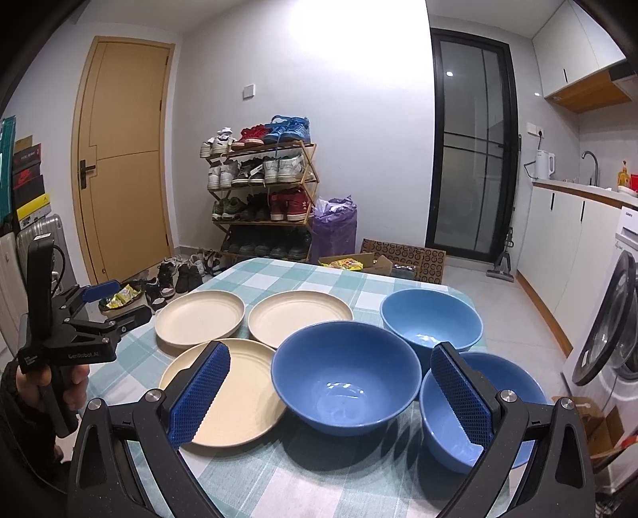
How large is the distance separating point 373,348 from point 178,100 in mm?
2441

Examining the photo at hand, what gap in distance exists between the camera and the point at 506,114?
1.254 m

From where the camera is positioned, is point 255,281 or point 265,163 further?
point 265,163

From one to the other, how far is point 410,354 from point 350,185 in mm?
1223

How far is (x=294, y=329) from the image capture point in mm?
445

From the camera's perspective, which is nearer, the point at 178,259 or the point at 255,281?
the point at 255,281

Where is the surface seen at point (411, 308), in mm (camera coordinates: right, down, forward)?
(145, 59, 418)

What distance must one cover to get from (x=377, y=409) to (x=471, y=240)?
1.972 m

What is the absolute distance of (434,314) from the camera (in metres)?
0.412

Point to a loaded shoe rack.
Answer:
(262, 191)

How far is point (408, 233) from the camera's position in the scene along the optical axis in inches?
52.57

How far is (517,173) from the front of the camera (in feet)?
4.606

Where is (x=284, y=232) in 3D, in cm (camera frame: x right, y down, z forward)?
(-28.6, -26.7, 149.2)

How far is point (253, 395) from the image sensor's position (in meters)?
0.296

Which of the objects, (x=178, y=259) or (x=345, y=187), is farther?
(x=178, y=259)

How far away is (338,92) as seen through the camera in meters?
1.121

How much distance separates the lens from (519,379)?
0.220 m

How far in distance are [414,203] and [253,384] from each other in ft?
4.061

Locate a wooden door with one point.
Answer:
(123, 159)

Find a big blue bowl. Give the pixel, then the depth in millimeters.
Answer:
(345,377), 322 millimeters
